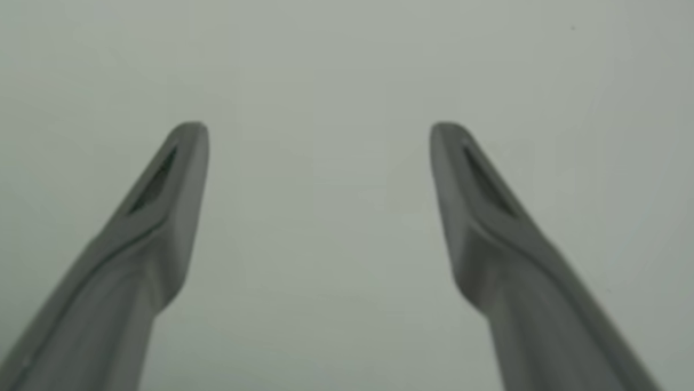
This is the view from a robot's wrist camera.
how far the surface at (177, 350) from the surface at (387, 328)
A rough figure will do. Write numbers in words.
Eight inches.

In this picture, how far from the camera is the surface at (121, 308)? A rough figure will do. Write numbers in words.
Three inches.

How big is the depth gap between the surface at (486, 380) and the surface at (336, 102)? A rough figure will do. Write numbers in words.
Four inches.

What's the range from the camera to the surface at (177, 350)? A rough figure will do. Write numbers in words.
Twenty-three inches.

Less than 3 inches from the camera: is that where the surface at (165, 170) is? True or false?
False.

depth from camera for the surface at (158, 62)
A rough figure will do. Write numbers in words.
Twenty inches.

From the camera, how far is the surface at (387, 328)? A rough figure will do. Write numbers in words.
Twenty-three inches.

